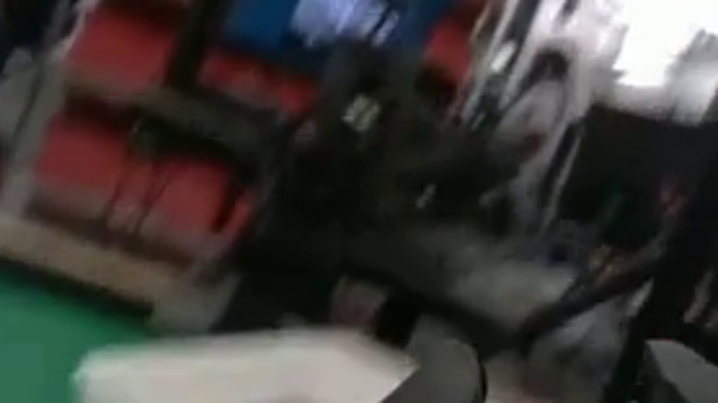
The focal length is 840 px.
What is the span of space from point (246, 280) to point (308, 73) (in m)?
1.044

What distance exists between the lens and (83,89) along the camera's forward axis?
9.992 feet

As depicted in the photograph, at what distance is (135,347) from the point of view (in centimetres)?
68.3

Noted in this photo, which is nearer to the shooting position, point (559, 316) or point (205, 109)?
point (559, 316)

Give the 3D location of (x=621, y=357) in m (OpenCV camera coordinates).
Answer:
(0.257, 0.153, 0.788)

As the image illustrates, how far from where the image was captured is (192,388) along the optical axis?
0.608 m

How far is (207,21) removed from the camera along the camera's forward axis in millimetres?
1526

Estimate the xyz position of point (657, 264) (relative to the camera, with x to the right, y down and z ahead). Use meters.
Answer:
(0.287, 0.061, 0.772)

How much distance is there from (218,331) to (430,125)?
11.60 inches

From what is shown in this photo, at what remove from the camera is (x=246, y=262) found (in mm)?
767

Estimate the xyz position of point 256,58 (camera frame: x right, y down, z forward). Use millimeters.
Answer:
(-183, -267, 1629)

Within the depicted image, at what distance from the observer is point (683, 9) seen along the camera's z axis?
3.787 meters

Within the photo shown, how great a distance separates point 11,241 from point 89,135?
2321 mm

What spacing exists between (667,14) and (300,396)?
3.628m

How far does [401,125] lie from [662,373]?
20.29 inches

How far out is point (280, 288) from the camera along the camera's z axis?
772 mm

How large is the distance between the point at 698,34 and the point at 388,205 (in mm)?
3594

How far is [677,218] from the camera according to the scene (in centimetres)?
76.3

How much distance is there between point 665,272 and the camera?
0.762m
